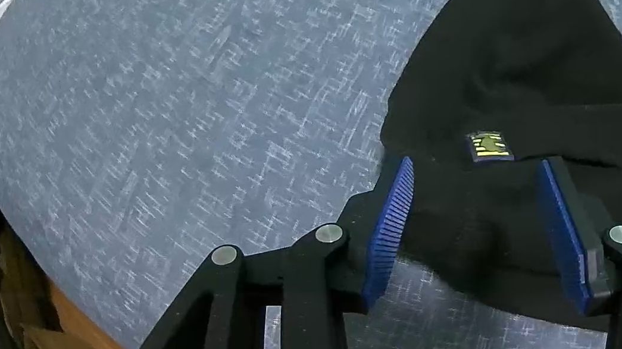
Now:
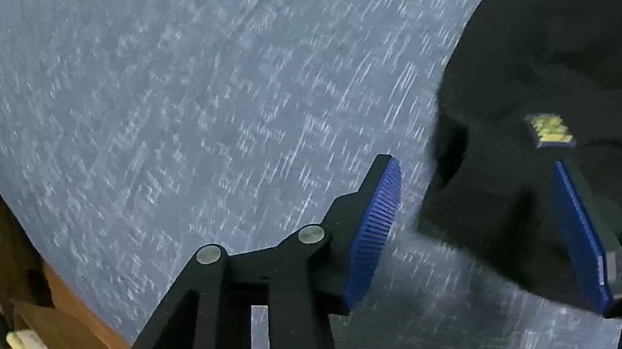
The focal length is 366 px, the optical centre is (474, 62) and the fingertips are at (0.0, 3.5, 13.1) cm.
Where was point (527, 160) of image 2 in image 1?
[470, 176]
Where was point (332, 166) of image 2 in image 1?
[293, 187]
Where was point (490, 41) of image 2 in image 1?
[438, 65]
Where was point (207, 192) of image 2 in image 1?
[188, 214]
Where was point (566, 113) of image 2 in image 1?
[508, 131]
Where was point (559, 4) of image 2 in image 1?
[511, 22]
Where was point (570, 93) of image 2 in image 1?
[520, 110]
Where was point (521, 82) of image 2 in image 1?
[467, 103]
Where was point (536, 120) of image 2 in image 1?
[480, 138]
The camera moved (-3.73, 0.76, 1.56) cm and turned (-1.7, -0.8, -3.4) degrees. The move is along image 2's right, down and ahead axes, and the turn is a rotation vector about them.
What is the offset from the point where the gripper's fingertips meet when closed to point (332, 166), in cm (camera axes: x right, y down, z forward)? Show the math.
Same point in image 1: (293, 187)
Lens distortion: too large to triangulate
Estimated depth ≈ 20.3 cm
Right of the camera ≈ -8.6 cm
Down from the camera ≈ 6.3 cm
From the fingertips = (right, down, depth) - fingertips = (-8.6, 6.3, 20.3) - (0.0, 3.5, 13.1) = (-8.6, 2.8, 7.2) cm
Would closing now pinch that exact spot? no
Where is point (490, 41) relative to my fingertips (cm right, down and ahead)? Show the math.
Same point in image 1: (438, 65)
Lens distortion: small
Corrected for the turn = (438, 65) rotated by (1.7, 0.8, 3.4) degrees = (443, 52)
Disparity in x = 443 - 490 = -47 px
Pixels from centre = 443 - 474 = -31 px
Depth = (focal length × move right - pixels from centre × move ahead) / disparity = (366 × (-3.73) - (-31) × 1.56) / (-47) = (-1365.18 - (-48.36)) / (-47) = -1316.82 / (-47) = 28.0 cm
Right of the camera = (x - centre x) × depth / focal length = (490 - 474) × 28.0 / 366 = 1.2 cm
Down from the camera = (y - centre y) × depth / focal length = (41 - 62) × 28.0 / 366 = -1.6 cm
From the fingertips = (right, down, depth) - fingertips = (1.2, -1.6, 28.0) - (0.0, 3.5, 13.1) = (1.2, -5.1, 14.9) cm
Would closing now pinch that exact spot? no
